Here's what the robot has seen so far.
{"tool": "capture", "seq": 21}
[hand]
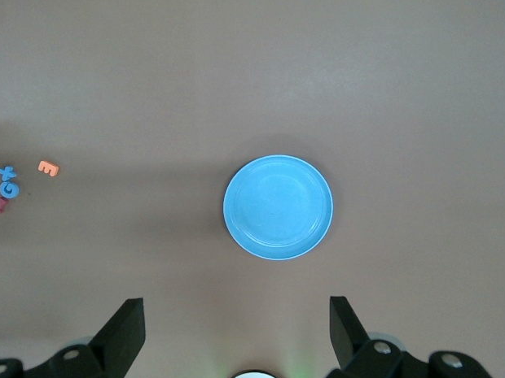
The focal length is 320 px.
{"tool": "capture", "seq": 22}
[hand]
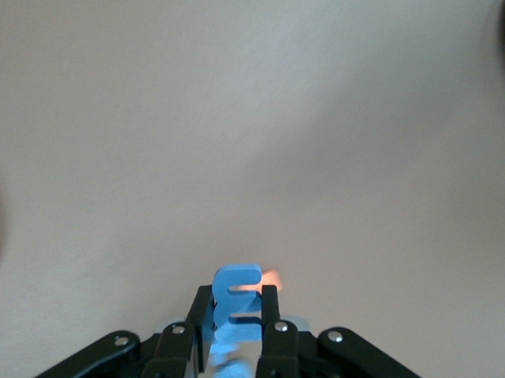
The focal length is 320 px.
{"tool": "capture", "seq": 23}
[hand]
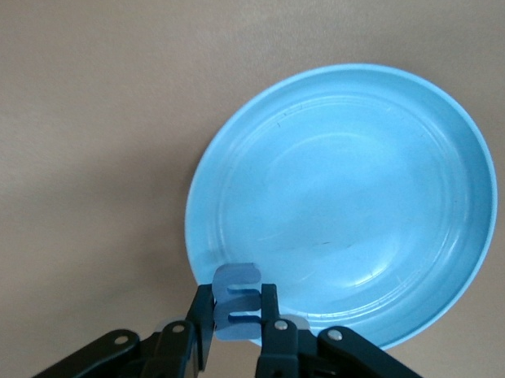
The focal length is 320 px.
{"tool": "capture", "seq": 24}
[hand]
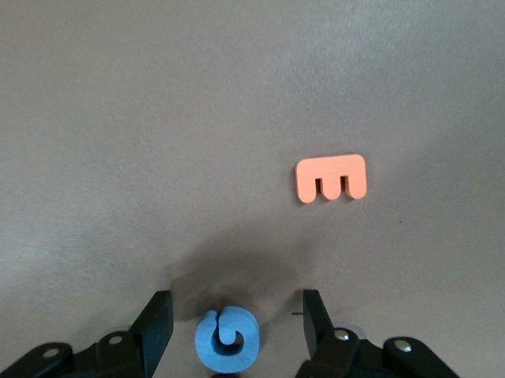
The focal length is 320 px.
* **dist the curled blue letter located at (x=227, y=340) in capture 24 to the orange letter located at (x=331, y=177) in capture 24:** 9.2cm.
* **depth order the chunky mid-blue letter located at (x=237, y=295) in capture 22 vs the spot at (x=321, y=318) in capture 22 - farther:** The spot at (x=321, y=318) in capture 22.
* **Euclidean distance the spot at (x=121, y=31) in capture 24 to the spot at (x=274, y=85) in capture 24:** 7.5cm.
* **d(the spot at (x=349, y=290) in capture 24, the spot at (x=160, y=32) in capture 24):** 15.4cm.
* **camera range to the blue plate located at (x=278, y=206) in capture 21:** 58.5cm.
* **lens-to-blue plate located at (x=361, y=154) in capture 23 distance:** 20.0cm.
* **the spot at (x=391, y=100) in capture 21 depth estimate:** 53.7cm.
